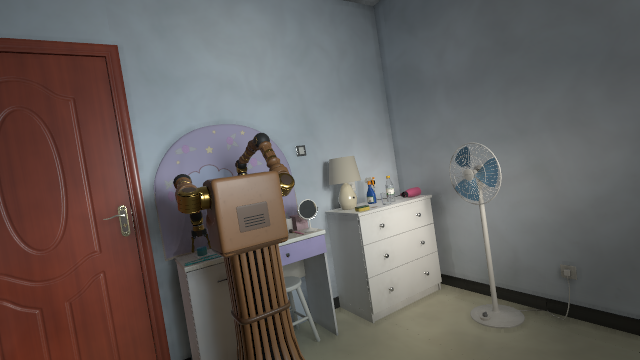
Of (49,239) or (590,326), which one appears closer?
(49,239)

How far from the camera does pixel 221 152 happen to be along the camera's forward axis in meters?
2.241

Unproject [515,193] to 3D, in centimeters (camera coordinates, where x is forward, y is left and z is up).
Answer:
(224.1, -135.8, -9.4)

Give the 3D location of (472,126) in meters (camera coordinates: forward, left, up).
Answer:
(2.435, -1.151, 0.404)

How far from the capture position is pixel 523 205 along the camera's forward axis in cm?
220.8

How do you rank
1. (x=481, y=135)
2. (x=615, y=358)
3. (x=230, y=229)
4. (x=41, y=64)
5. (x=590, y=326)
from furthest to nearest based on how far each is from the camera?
1. (x=481, y=135)
2. (x=590, y=326)
3. (x=41, y=64)
4. (x=615, y=358)
5. (x=230, y=229)

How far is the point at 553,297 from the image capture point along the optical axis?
2133 mm

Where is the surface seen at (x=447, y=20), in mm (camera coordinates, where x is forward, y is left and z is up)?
(2482, -980, 1226)

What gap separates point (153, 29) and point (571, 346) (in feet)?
10.238

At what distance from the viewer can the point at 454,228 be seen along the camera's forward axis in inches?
106.26

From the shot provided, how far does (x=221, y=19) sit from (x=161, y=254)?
1678mm

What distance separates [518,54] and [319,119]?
1.468 meters

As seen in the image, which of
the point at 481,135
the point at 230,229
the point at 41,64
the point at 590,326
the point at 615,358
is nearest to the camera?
the point at 230,229

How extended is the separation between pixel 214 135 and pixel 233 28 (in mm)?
823

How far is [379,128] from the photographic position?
3.068m

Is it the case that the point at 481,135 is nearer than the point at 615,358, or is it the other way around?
the point at 615,358

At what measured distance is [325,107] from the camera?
108.54 inches

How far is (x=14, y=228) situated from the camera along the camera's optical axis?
66.69 inches

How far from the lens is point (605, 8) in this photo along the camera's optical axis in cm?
171.3

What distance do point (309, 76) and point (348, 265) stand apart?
1570 millimetres

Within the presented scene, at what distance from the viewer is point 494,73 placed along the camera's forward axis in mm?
2243

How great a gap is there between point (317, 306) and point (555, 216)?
1.728m

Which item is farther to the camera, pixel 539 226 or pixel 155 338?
pixel 539 226
